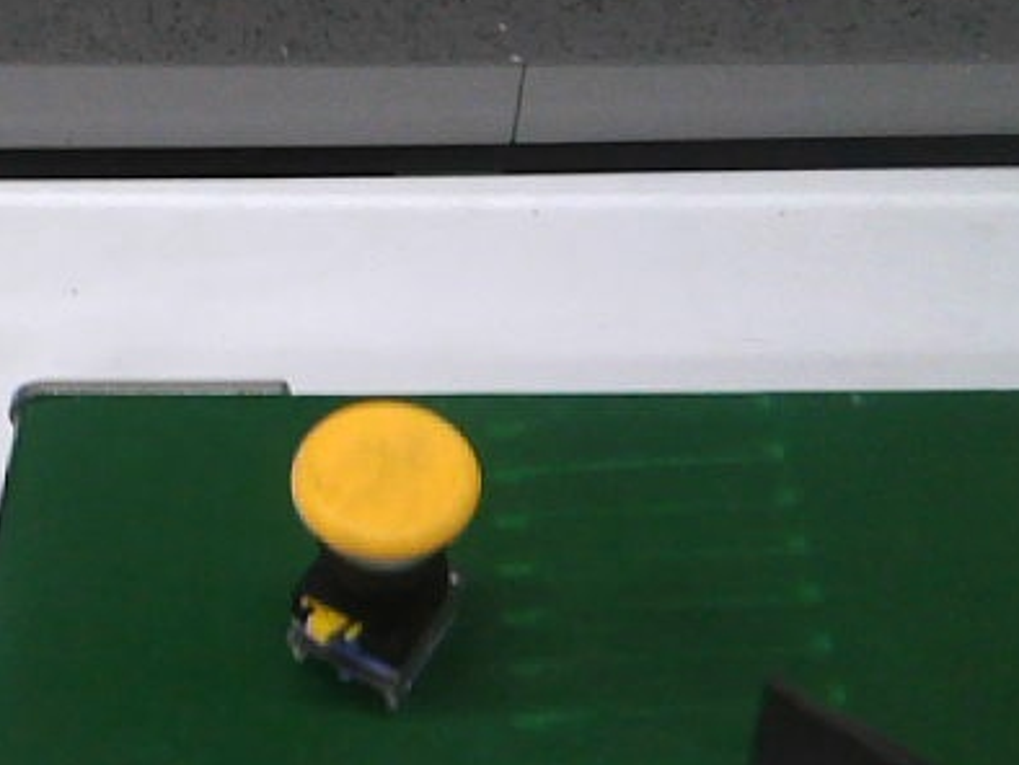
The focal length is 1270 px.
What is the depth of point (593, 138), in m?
0.51
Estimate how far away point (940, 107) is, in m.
0.49
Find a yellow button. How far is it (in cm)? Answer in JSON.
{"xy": [389, 482], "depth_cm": 26.0}
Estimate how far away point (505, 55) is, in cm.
46.4
